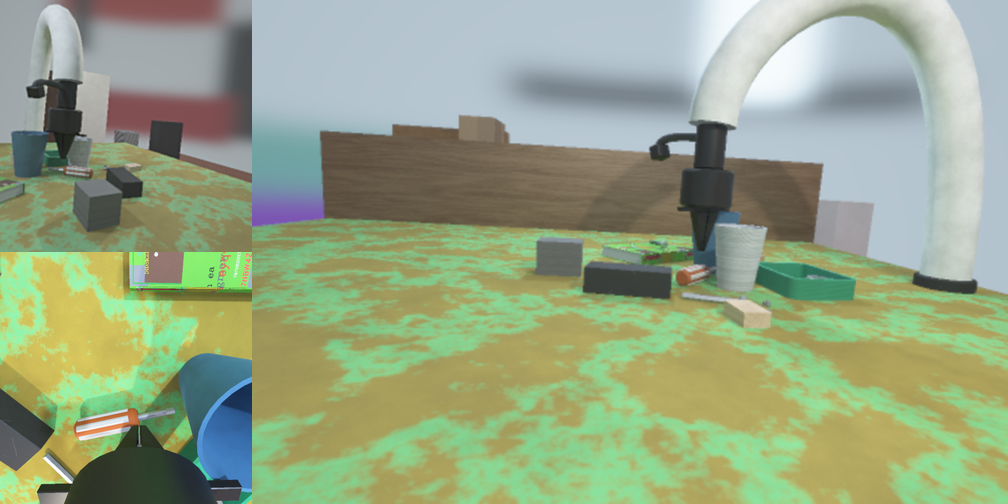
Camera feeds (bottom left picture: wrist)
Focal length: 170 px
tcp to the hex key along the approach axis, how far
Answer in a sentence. The forward offset of the hex key from the gripper's fingertips along the gripper's axis is 3.8 cm.
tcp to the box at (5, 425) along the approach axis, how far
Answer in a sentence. The forward offset of the box at (5, 425) from the gripper's fingertips along the gripper's axis is 1.1 cm.
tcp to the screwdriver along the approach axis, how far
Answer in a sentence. The forward offset of the screwdriver from the gripper's fingertips along the gripper's axis is 2.1 cm.
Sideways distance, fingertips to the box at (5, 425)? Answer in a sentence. With respect to the gripper tips, the lateral displacement of the box at (5, 425) is 13.9 cm to the left.
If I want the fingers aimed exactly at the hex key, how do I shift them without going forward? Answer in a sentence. To aim the arm at the hex key, jog it 10.9 cm to the left and 9.1 cm down.
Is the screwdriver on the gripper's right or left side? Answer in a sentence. To bring the tool in line with the screwdriver, nudge it left.
